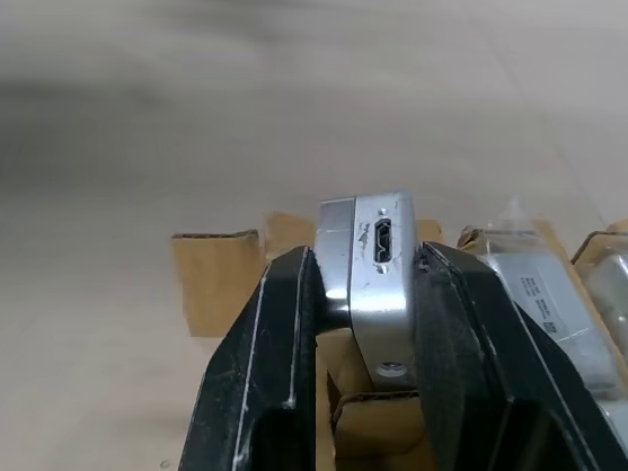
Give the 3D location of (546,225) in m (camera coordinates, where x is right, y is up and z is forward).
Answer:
(0.075, 0.003, 0.142)

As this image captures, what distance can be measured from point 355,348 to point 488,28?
361 mm

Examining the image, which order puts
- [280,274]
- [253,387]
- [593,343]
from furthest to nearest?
[593,343] → [280,274] → [253,387]

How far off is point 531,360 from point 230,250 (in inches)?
3.13

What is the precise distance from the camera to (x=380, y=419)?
0.344 feet

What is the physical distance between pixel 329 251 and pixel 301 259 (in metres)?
0.011

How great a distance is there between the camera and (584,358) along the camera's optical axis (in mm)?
106

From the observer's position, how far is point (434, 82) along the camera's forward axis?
0.972ft

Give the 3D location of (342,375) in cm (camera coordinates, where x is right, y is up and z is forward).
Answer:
(0.6, -3.1, 10.0)

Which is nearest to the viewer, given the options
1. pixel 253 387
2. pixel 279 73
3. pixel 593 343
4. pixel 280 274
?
pixel 253 387

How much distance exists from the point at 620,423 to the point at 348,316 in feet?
0.232

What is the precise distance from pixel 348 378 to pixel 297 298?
0.117 feet

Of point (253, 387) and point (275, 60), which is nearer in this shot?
point (253, 387)

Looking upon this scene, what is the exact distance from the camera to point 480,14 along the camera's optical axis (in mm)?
384

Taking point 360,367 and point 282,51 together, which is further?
point 282,51

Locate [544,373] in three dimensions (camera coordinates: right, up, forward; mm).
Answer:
(31, -19, 59)

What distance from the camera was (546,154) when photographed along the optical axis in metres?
0.256

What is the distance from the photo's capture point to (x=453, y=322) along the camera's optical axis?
68mm

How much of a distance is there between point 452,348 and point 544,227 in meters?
0.093

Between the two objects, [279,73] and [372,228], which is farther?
[279,73]

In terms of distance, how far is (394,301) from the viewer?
87 mm

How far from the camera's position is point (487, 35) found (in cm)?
35.6

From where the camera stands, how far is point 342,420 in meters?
0.104
